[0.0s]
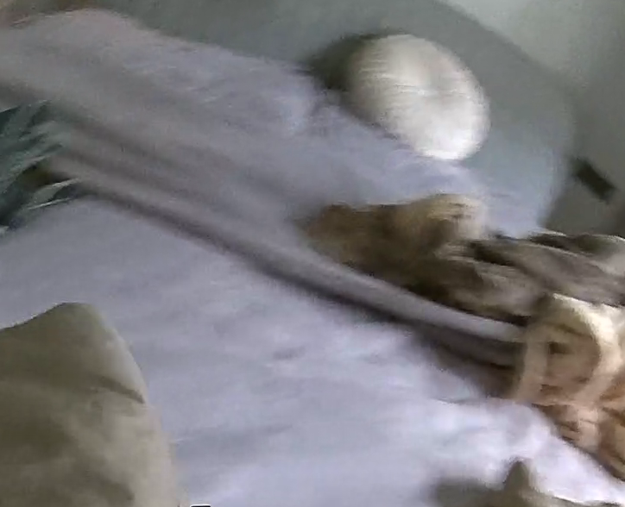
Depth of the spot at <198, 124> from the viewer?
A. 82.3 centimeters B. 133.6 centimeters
A.
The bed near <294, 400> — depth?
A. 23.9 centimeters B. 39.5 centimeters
B.
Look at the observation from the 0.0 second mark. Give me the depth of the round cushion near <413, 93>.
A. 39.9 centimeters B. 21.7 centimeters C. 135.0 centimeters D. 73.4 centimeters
C.
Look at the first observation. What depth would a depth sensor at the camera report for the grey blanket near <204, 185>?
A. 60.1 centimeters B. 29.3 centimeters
A.
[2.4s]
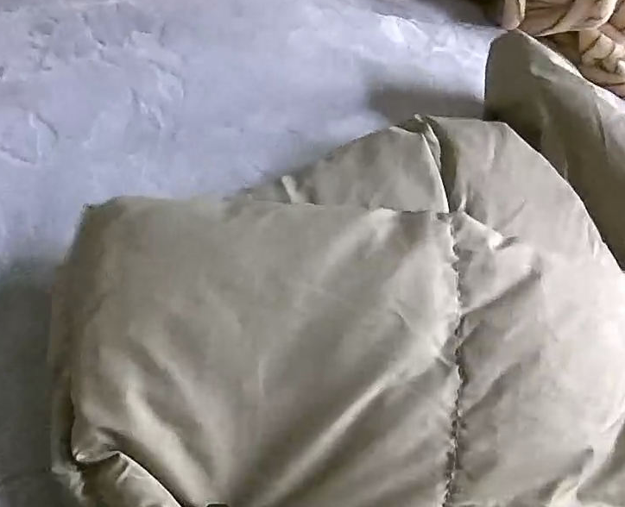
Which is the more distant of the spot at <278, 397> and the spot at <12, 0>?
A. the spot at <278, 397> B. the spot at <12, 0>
B.
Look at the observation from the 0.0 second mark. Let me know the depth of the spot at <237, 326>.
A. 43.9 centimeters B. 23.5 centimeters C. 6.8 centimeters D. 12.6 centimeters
A.
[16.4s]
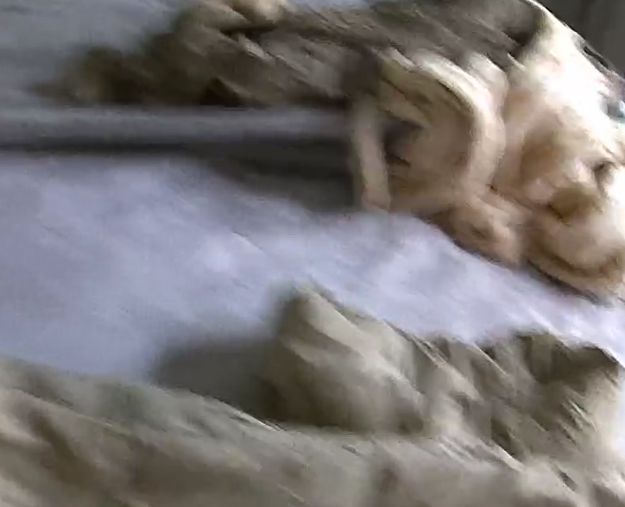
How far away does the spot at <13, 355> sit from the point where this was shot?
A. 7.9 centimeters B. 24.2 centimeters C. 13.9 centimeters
B.
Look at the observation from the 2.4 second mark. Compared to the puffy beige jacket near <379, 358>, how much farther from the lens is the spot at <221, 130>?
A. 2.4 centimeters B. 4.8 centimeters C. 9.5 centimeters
C.
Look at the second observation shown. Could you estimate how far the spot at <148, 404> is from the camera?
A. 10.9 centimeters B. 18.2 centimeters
A.
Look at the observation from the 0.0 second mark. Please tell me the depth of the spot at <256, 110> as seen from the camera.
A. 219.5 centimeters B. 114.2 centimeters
B.
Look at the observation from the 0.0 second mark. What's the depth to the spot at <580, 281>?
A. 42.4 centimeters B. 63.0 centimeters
B.
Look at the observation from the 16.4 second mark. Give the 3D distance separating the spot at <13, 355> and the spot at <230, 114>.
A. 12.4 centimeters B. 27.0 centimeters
B.
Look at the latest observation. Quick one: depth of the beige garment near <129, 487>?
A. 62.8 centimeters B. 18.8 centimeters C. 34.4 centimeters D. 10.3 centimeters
B.
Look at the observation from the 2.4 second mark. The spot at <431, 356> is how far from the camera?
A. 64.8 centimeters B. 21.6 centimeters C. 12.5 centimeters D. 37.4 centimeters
C.
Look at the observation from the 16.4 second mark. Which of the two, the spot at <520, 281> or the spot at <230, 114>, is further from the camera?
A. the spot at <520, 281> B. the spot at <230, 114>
A.
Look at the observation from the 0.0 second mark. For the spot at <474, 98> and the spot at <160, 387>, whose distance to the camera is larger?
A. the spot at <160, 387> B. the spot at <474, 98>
B.
